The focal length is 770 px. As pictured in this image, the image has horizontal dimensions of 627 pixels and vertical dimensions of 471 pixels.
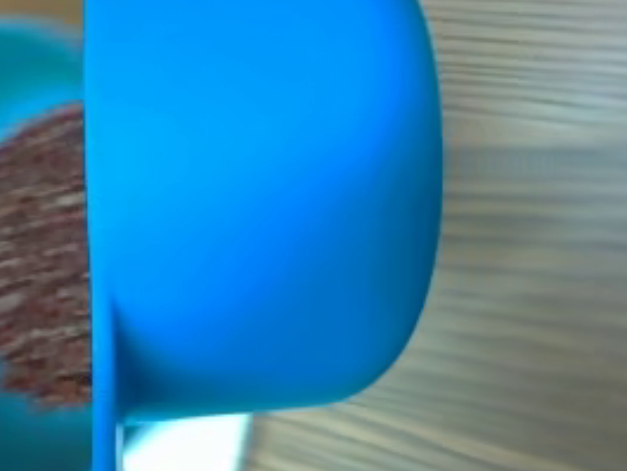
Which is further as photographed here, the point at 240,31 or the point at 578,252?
the point at 578,252

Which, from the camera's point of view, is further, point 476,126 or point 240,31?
point 476,126

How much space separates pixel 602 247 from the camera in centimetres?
29.9

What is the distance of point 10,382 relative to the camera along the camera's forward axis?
29.9 centimetres

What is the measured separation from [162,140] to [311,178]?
0.061 ft

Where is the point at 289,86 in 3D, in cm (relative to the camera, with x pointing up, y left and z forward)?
(1.8, 0.3, 9.4)

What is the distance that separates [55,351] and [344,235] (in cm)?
22.8

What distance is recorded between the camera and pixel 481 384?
309 millimetres

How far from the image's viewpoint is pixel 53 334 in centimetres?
29.3

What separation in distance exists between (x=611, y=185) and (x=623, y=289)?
0.037m

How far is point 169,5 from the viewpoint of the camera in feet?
0.302

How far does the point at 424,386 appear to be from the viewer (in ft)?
1.032

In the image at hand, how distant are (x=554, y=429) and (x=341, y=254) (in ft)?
0.763

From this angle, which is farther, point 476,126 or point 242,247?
point 476,126

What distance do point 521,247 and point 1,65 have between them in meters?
0.205

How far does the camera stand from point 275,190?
0.092 meters

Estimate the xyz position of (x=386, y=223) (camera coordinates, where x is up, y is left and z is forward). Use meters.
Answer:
(0.001, -0.009, 0.100)

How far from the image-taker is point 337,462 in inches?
12.72

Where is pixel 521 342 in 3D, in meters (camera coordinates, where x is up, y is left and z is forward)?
(-0.040, -0.074, 0.306)

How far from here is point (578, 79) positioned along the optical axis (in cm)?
30.1
